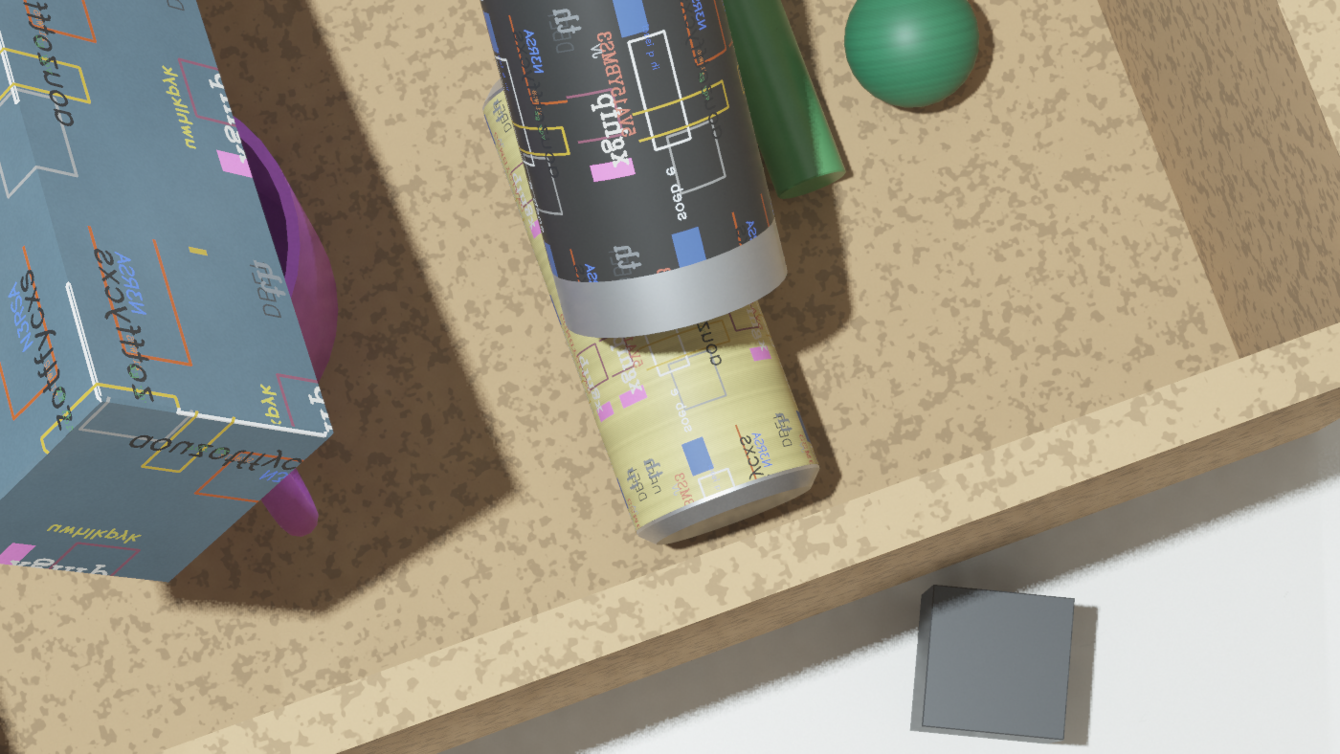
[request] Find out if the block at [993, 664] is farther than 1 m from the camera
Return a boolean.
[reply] false
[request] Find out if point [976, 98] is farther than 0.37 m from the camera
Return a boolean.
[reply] true
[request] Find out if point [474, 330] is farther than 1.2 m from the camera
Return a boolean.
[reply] false
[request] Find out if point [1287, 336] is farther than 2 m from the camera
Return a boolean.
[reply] false
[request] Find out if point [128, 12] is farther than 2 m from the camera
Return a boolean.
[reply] false
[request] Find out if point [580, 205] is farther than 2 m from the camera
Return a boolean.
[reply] false
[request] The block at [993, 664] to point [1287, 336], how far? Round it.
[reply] roughly 0.12 m
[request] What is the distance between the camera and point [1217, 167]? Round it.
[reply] roughly 0.82 m
